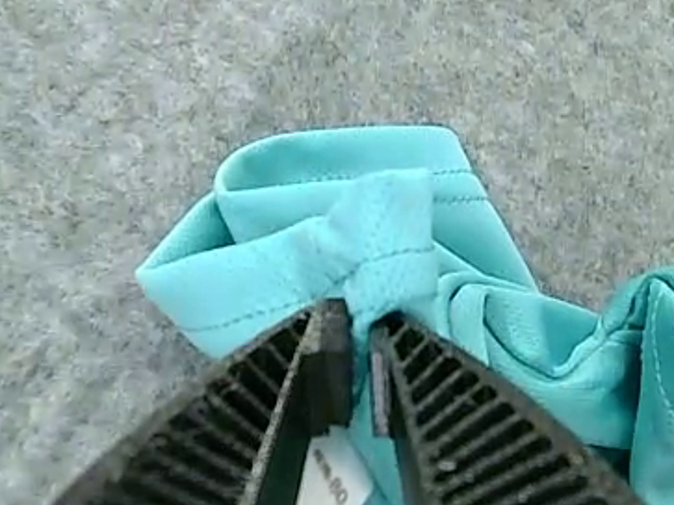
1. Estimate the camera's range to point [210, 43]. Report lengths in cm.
I'd estimate 22.0 centimetres.
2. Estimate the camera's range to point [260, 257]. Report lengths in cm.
I'd estimate 15.4 centimetres.
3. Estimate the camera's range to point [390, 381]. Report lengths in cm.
I'd estimate 12.1 centimetres.
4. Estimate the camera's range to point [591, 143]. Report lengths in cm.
I'd estimate 24.0 centimetres.
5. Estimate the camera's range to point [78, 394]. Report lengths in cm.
I'd estimate 18.9 centimetres.
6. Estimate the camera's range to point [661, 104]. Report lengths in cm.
I'd estimate 25.3 centimetres.
